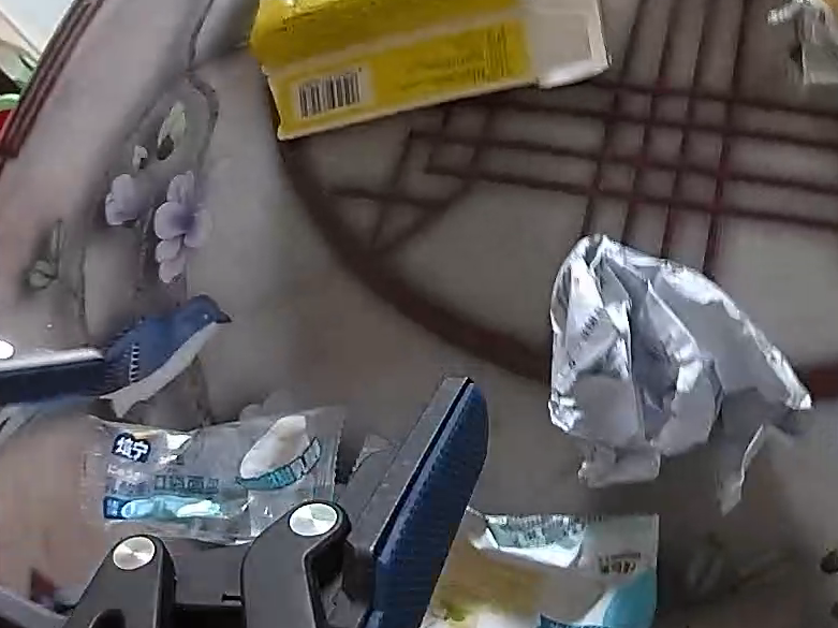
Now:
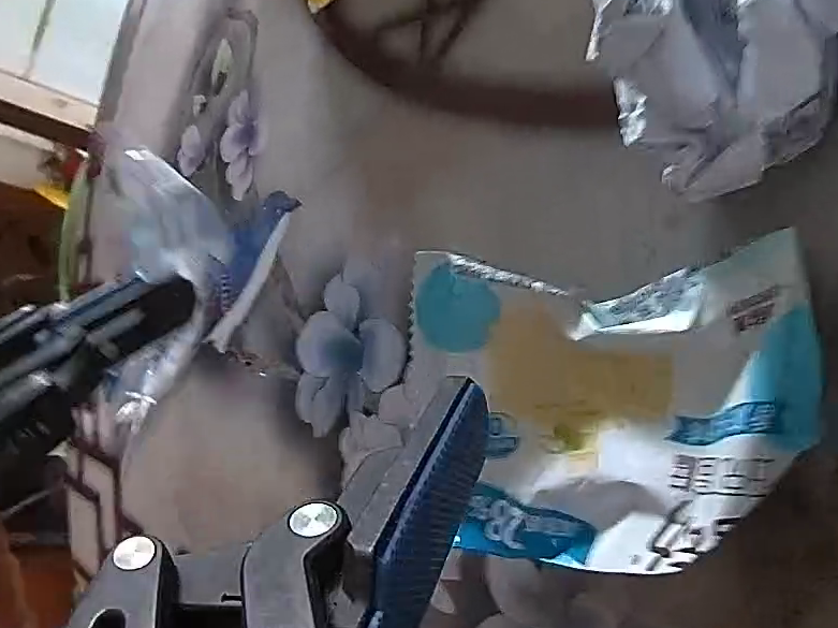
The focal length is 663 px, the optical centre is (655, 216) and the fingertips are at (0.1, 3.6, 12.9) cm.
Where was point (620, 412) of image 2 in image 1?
[498, 603]
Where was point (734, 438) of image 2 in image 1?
out of view
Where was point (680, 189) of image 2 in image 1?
[590, 481]
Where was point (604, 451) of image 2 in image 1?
out of view
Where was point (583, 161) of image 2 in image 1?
[499, 398]
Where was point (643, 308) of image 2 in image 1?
[529, 533]
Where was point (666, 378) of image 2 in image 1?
[539, 589]
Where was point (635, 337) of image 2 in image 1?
[524, 560]
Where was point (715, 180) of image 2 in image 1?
[615, 478]
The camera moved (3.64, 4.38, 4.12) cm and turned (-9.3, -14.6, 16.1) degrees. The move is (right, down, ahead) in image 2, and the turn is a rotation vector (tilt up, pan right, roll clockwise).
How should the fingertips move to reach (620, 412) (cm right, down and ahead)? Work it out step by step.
Same point in image 1: (498, 603)
Lens distortion: significant, but it mostly cancels in the depth
With the camera's turn undone = (498, 603) rotated by (9.3, 14.6, -16.1) degrees = (762, 471)
Parallax in x = 762 - 620 = 142 px
Pixels from centre = 762 - 655 = 107 px
Depth = (focal length · move right - pixels from centre · move ahead) / parallax = (663 · 3.64 - 107 · 4.12) / 142 = (2413.32 - 440.84) / 142 = 1972.48 / 142 = 13.9 cm
Right of the camera = (x - centre x) · depth / focal length = (620 - 655) · 13.9 / 663 = -0.7 cm
Down from the camera = (y - centre y) · depth / focal length = (412 - 216) · 13.9 / 663 = 4.1 cm
Offset = (right, down, depth) - fingertips = (-0.7, 4.1, 13.9) - (0.1, 3.6, 12.9) = (-0.8, 0.5, 1.0) cm
Would the fingertips close on that exact spot? maybe
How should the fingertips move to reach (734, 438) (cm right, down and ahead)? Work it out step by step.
Same point in image 1: out of view, so can't triangulate
Depth ≈ 13.0 cm
Right of the camera ≈ 1.6 cm
Down from the camera ≈ 4.6 cm
Offset = (right, down, depth) - fingertips = (1.6, 4.6, 13.0) - (0.1, 3.6, 12.9) = (1.5, 1.0, 0.1) cm
Would the fingertips close on that exact spot? yes
